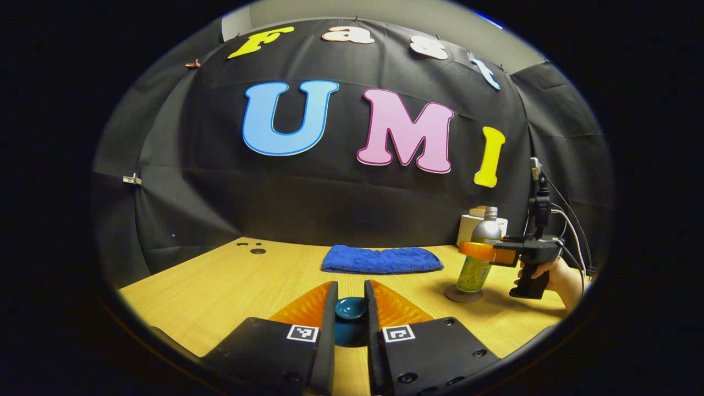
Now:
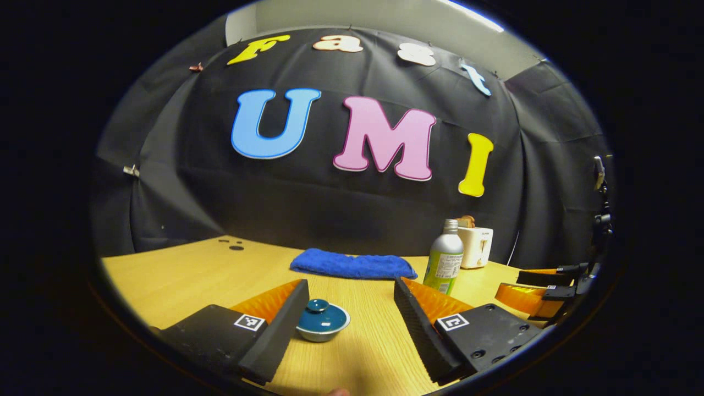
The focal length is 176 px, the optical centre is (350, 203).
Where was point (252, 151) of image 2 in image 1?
[268, 148]
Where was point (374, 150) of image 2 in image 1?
[397, 144]
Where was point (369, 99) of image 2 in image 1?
[389, 92]
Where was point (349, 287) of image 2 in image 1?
[386, 283]
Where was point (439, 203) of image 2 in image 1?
[457, 195]
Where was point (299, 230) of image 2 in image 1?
[323, 227]
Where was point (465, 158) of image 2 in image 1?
[480, 150]
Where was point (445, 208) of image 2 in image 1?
[462, 199]
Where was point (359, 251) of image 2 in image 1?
[383, 244]
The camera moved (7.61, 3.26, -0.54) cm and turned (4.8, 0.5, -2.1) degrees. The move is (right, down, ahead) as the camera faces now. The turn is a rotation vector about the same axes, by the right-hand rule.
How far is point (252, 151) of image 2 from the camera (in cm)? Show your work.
Same point in image 1: (268, 148)
Lens distortion: too large to triangulate
Depth by eye: about 51.9 cm
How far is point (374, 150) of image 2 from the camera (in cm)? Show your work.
Same point in image 1: (397, 144)
Lens distortion: too large to triangulate
Depth by eye: about 57.1 cm
